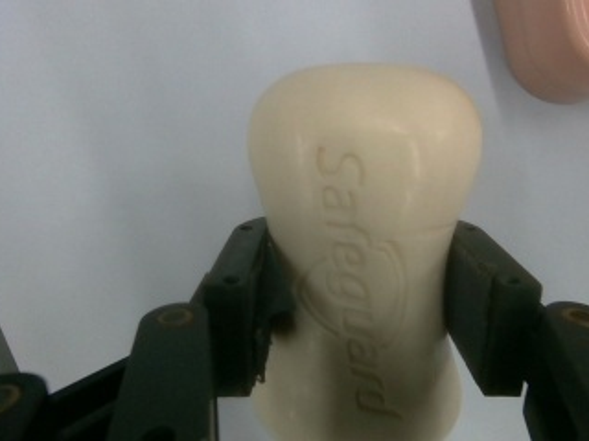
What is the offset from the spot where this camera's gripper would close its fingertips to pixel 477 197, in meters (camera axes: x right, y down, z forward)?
(0.052, -0.017, 0.031)

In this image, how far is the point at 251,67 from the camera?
140 mm

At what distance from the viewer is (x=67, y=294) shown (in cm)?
16.2

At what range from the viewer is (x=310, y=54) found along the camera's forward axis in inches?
5.42

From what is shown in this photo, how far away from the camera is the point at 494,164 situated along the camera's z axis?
0.459ft

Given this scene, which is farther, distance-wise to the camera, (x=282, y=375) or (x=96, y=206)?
(x=96, y=206)

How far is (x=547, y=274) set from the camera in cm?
14.6

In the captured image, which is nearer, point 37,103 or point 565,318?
point 565,318

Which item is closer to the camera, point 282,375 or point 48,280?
point 282,375

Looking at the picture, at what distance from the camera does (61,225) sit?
0.513ft

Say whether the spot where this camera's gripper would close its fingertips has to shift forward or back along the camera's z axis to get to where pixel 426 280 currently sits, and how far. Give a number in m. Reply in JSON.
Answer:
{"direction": "back", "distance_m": 0.031}

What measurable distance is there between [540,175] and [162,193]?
13.8 cm

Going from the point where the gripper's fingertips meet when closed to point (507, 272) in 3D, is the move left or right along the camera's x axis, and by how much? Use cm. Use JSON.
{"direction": "right", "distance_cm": 2.3}

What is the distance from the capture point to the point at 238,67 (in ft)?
0.461

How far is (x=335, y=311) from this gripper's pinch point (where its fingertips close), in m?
0.034

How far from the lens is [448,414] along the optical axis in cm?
8.9

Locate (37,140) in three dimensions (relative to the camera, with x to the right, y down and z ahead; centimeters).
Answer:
(-9.4, -2.9, 15.1)

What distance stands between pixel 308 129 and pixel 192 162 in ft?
0.272

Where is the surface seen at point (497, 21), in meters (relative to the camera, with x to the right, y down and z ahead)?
(0.069, -0.068, 0.131)

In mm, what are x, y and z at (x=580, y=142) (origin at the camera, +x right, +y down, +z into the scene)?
(102, -28, 136)

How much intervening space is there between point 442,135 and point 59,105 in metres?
0.136

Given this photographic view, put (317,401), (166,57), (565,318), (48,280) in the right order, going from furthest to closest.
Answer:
1. (48,280)
2. (166,57)
3. (317,401)
4. (565,318)

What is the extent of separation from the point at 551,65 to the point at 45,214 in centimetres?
18.3

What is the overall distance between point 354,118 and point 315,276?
0.032m

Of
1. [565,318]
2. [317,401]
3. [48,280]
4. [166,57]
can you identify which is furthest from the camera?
[48,280]

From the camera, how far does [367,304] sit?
79 mm
